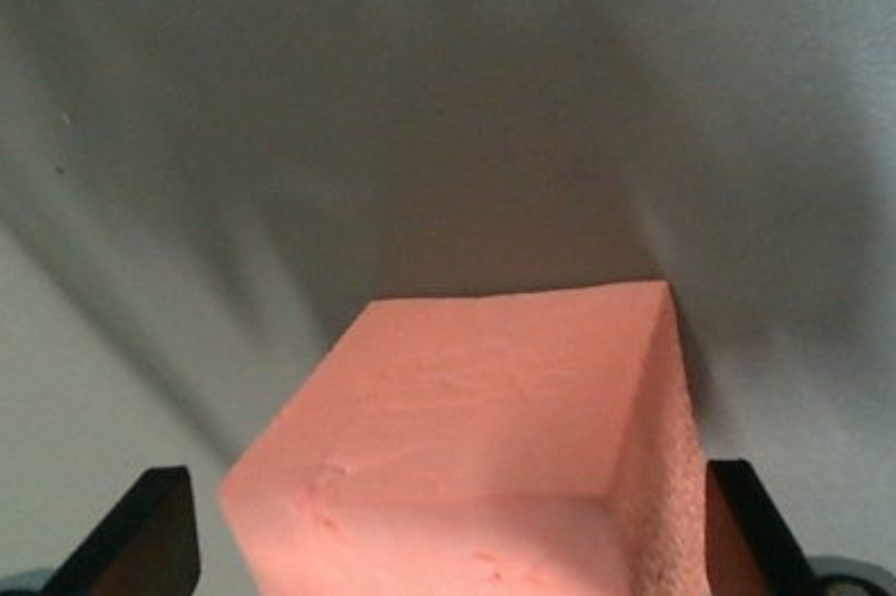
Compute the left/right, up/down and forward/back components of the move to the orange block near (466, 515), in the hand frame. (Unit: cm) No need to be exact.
0 centimetres right, 2 centimetres up and 3 centimetres back.

